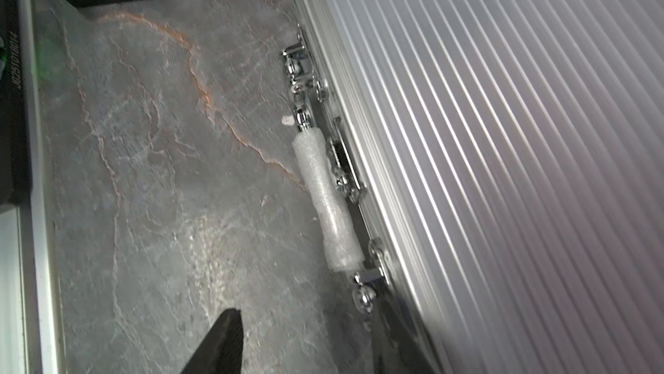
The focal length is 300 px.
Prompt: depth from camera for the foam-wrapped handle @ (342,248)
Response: 134 mm

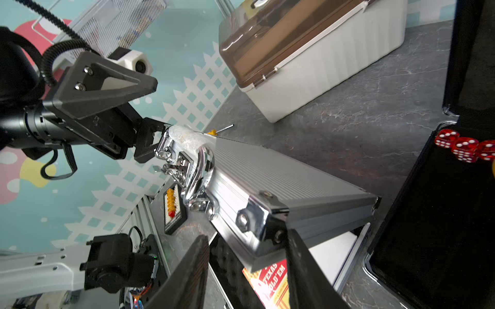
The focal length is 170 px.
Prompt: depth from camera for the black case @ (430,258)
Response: 180 mm

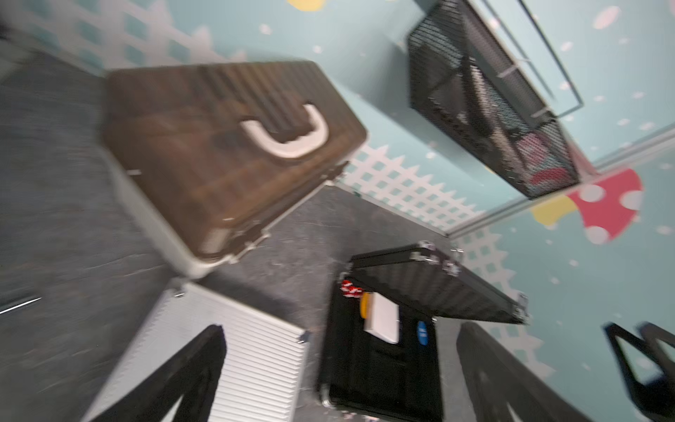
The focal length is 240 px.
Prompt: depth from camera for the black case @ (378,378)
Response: 453 mm

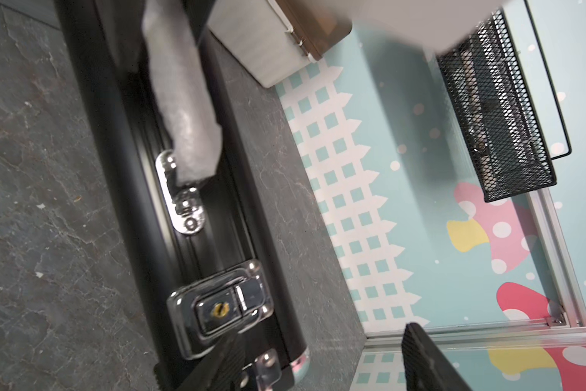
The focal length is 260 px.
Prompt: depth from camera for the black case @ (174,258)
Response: 106 mm

